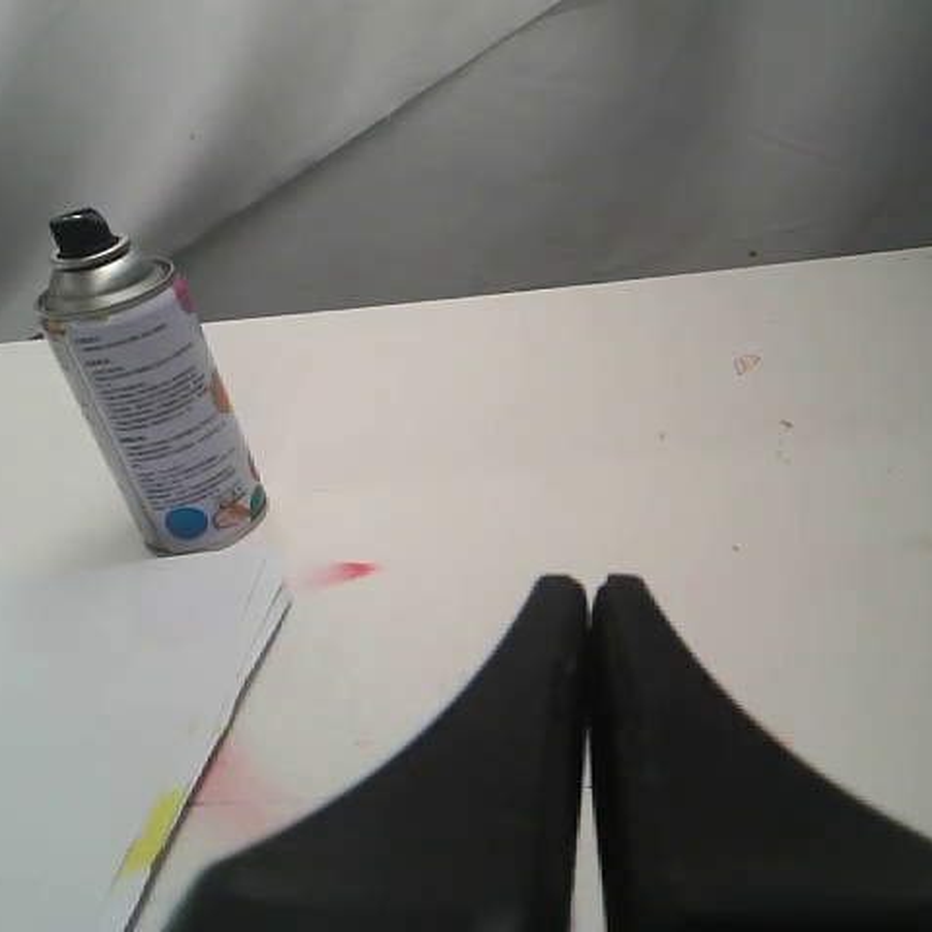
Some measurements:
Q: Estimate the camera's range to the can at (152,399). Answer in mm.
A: 418 mm
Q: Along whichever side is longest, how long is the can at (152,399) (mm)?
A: 166 mm
